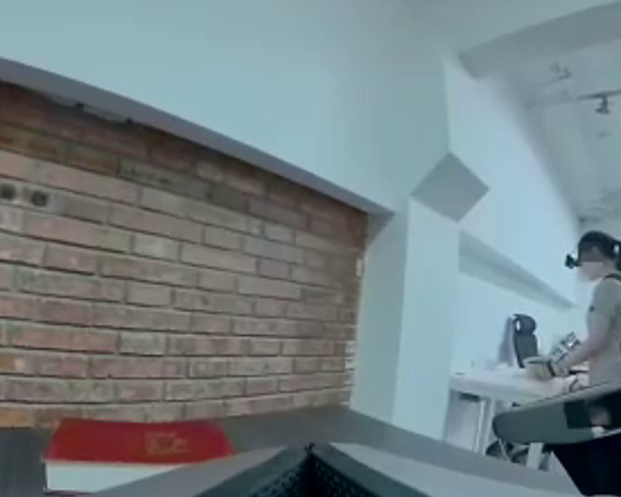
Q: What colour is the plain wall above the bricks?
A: The wall above the bricks is a pale bluish white.
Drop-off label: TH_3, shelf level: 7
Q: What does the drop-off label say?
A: TH_3
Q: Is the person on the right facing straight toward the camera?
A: No, they're side-on.
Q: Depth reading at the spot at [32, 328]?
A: about 0.61 m
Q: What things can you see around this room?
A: Brick wall, red-covered book, person, desk, office chair
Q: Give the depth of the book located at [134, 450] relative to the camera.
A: about 0.43 m
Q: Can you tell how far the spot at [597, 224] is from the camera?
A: about 4.69 m
